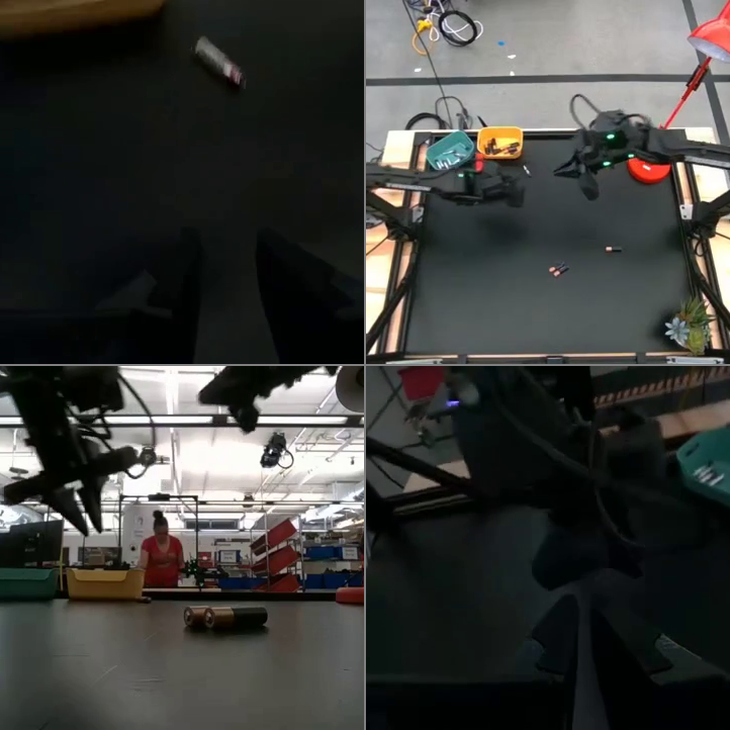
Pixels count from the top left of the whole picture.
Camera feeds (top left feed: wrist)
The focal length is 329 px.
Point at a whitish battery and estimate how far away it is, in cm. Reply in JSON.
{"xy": [219, 61], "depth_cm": 23.7}
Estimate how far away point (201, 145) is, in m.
0.223
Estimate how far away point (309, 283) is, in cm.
6.7
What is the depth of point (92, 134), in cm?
21.4
